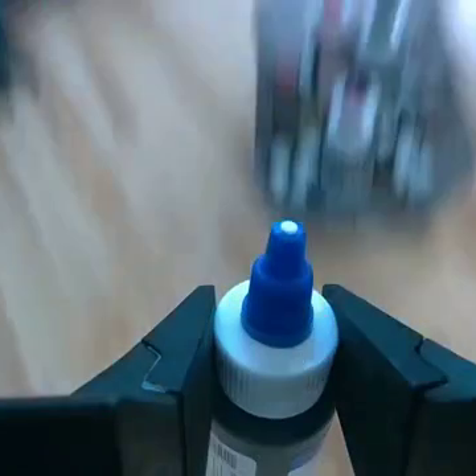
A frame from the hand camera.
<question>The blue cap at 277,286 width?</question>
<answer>0.012 meters</answer>
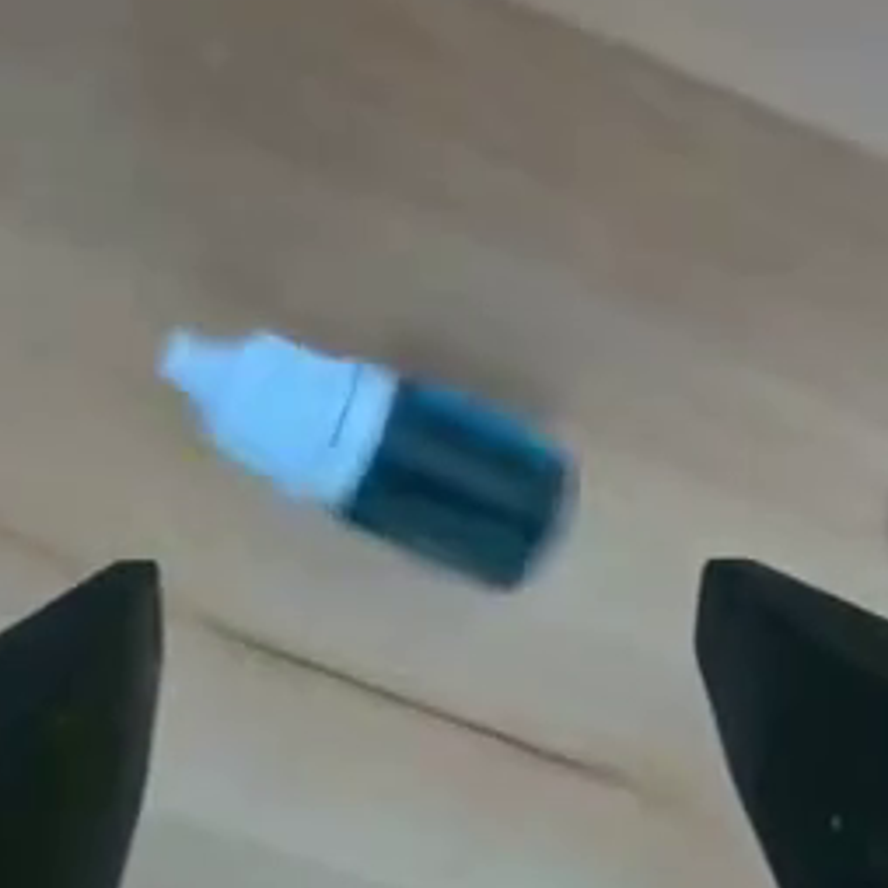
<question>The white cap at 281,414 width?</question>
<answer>0.017 meters</answer>
